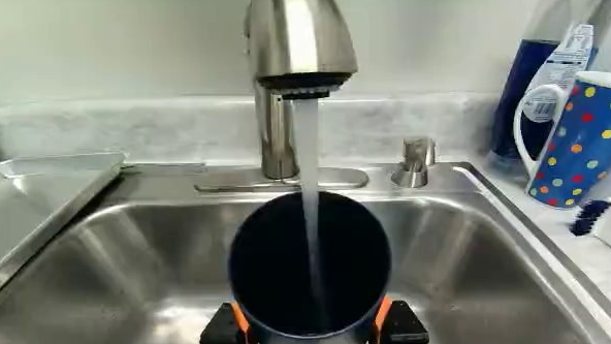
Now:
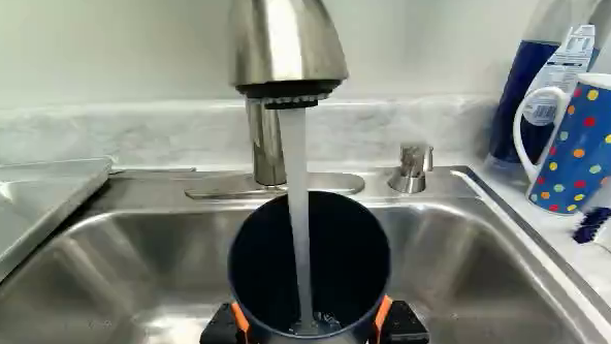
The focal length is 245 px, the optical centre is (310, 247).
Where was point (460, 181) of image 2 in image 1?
[462, 176]
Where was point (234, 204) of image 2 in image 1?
[243, 197]
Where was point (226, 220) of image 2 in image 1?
[234, 213]
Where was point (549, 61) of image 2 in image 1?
[548, 59]
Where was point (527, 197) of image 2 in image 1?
[527, 192]
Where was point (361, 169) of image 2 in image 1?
[365, 165]
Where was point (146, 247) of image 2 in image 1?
[157, 238]
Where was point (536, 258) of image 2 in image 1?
[534, 249]
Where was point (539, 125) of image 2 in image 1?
[538, 122]
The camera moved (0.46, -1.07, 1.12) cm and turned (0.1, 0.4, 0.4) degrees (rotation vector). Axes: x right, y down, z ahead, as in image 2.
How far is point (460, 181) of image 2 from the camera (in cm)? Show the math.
In image 1: (462, 176)
Lens distortion: small
Corrected for the turn = (462, 176) rotated by (-0.1, -0.4, -0.4) degrees = (459, 176)
Parallax in y = 176 − 181 = -5 px, too small to triangulate
Depth by eye ≈ 34.0 cm
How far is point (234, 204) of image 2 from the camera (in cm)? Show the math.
In image 1: (243, 197)
Lens distortion: small
Corrected for the turn = (243, 197) rotated by (-0.1, -0.4, -0.4) degrees = (241, 198)
Parallax in x = 241 − 234 = 7 px, too small to triangulate
Depth by eye ≈ 31.6 cm
